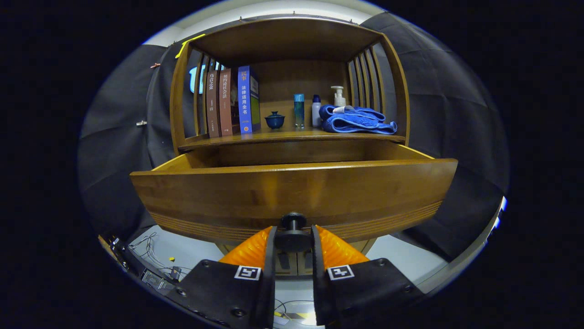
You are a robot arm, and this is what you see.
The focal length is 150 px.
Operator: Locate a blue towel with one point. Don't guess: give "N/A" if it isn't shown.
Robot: (358, 121)
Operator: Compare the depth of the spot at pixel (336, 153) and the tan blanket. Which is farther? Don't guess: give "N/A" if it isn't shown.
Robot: N/A
